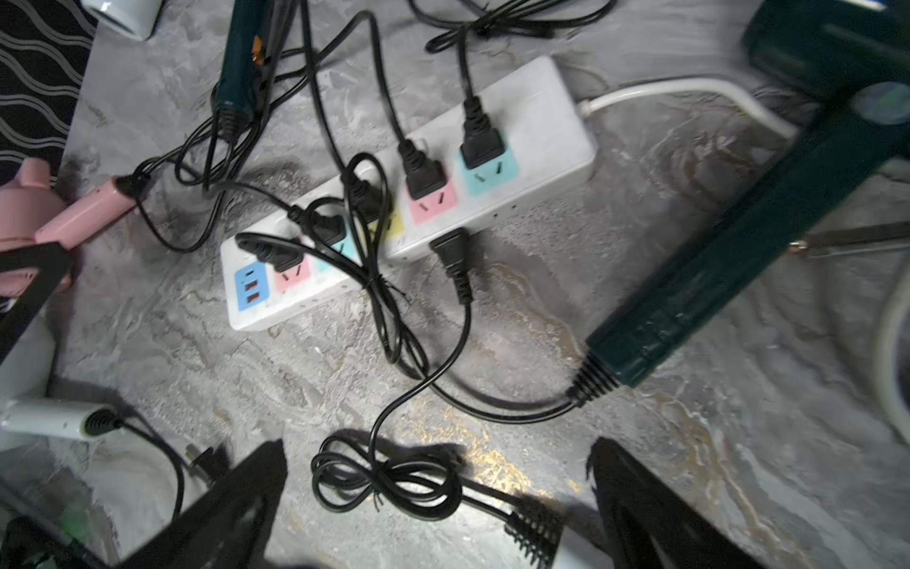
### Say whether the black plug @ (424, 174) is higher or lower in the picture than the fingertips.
higher

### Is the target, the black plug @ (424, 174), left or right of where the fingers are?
left

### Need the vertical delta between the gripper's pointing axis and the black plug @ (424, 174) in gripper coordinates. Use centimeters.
up: 5.2 cm

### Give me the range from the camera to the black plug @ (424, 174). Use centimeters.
about 20.5 cm

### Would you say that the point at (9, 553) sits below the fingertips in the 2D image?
yes

